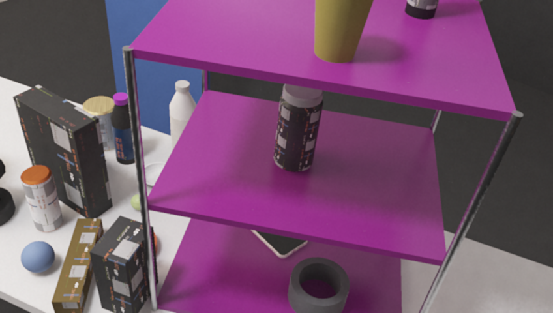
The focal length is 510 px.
### Estimate how far from the lens the jar @ (297, 127) is. Report lengths in inches.
Around 29.7 in

### How far off is the jar @ (297, 127) from the surface at (62, 218) (inches)?
Around 21.9 in

### need distance the box @ (66, 149) to the can @ (42, 197)
Report lengths in inches.
Around 4.1 in

### At what distance from the camera does the box @ (66, 149) appear (inches)?
Around 36.9 in

### In this photo, does the surface at (427, 259) lie less than 10 in from the point the shot was taken from? Answer yes or no.
No

### Tell me which of the surface at (347, 107) and the surface at (105, 212) sits nearer to the lens.
The surface at (105, 212)

### Depth to the can @ (42, 197), please. Report lengths in inches.
Around 37.3 in

### Quick one: depth of the surface at (361, 107) (inches)?
Around 115.0 in

